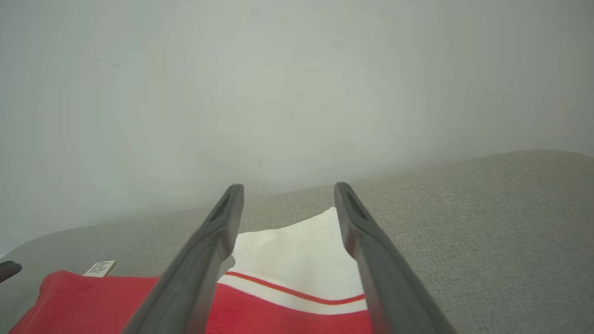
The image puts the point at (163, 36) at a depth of 365 millimeters.
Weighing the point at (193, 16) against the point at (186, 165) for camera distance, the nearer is the point at (193, 16).
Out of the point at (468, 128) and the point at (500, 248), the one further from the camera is the point at (468, 128).
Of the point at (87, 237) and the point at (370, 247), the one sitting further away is the point at (87, 237).
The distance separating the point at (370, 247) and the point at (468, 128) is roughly 436 millimeters.
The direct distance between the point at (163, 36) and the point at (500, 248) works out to 524 millimeters.
